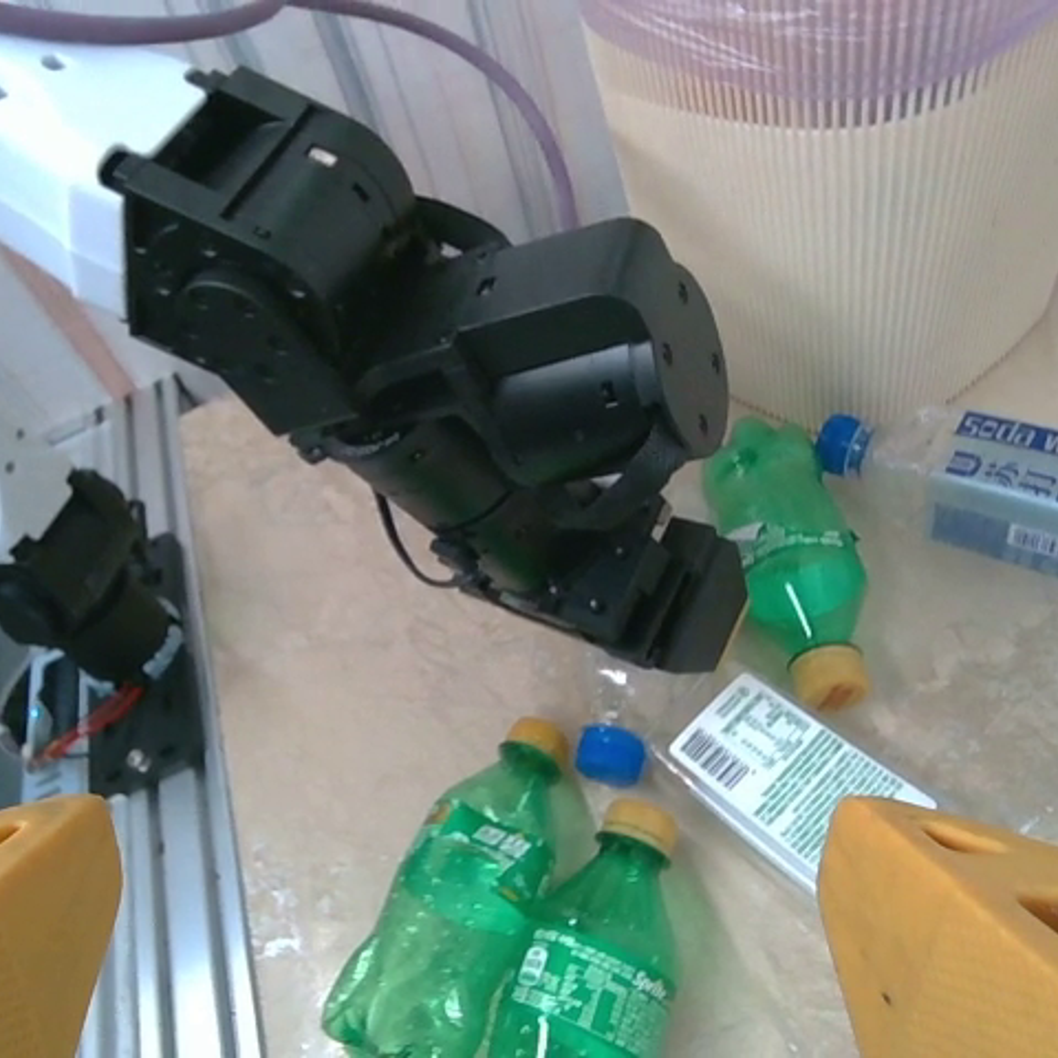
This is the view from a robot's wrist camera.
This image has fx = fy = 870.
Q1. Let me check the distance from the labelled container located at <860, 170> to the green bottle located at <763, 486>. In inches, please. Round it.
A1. It comes to 6 in.

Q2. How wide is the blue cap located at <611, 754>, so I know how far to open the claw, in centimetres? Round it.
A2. I'd put it at 3 cm.

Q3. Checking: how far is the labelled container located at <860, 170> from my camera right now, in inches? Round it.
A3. Depth: 15 in.

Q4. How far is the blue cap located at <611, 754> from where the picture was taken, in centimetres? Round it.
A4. I'd say 39 cm.

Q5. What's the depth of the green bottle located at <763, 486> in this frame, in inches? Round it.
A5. Roughly 17 in.

